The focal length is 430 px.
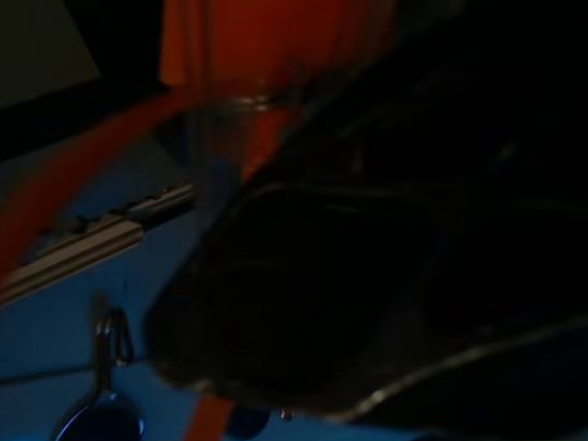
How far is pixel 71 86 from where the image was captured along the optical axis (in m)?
0.102

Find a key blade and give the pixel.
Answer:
[85, 242]

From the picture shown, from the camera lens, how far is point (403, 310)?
55 mm

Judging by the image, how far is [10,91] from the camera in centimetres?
10.2

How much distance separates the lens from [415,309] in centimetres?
5.5

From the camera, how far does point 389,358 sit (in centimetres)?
5.8
